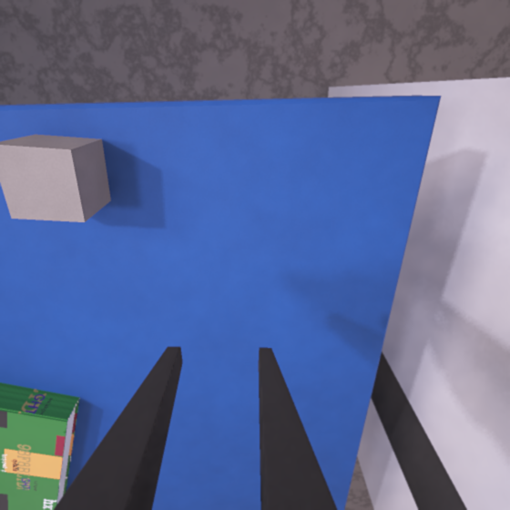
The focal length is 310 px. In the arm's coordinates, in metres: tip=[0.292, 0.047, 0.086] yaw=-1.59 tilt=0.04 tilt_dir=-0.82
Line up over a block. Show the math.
Block: pixel (54, 178)
Where the gripper would land: (228, 252)
Gap right in the picture ~ -0.075 m
Gap up in the picture ~ 0.054 m
Picture right, in the arm's axes = (cos(yaw), sin(yaw)) = (cos(-1.59), sin(-1.59)) = (-0.019, -1.000)
Picture up, in the arm's axes = (-sin(yaw), cos(yaw)) = (1.000, -0.019)
Move = gap right * picture right + gap up * picture up = -0.075 * (-0.019, -1.000) + 0.054 * (1.000, -0.019) = (0.055, 0.074) m
Target = tip + move = (0.292, 0.047) + (0.055, 0.074) = (0.347, 0.121) m
Length of the move = sqrt(0.055**2 + 0.074**2) = 0.092 m
Lined up before the move (within 0.02 m)? 0.092 >= 0.02, so no
